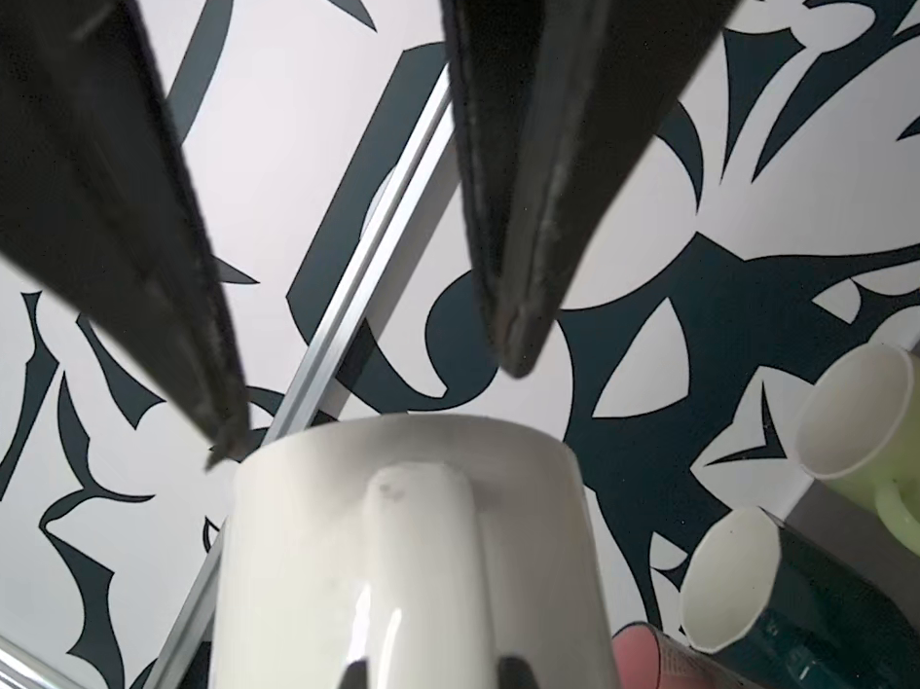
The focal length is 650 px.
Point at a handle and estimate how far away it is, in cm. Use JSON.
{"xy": [431, 621], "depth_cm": 8.1}
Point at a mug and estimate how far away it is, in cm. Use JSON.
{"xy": [905, 442], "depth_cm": 32.6}
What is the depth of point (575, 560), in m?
0.123
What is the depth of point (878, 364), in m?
0.375
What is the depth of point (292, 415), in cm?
59.6
